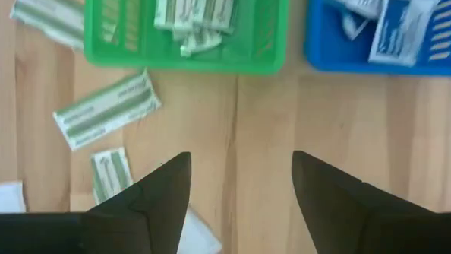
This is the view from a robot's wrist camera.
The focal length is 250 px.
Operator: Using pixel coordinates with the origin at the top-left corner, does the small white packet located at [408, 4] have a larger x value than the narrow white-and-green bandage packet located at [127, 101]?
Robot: Yes
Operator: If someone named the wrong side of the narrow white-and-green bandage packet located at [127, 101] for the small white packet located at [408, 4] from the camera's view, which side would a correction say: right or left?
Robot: Right
